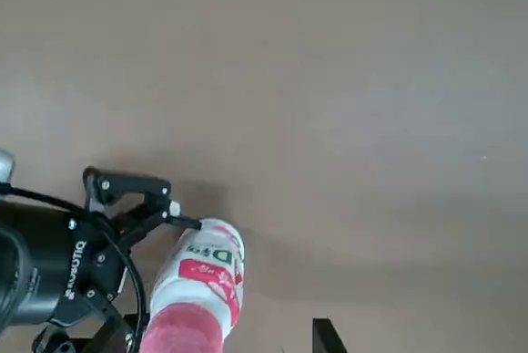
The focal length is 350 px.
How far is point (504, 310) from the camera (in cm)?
36.9
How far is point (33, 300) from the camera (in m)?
0.196
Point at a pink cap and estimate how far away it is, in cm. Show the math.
Position in the image: (182, 346)
Edges: (140, 348), (222, 348)
Span in pixels = 222 - 140 = 82 px
Physical span ≈ 4.1 cm
Distance = focal length × physical span / span in pixels = 350 × 4.1 / 82 = 17.5 cm
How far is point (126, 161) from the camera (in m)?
0.359
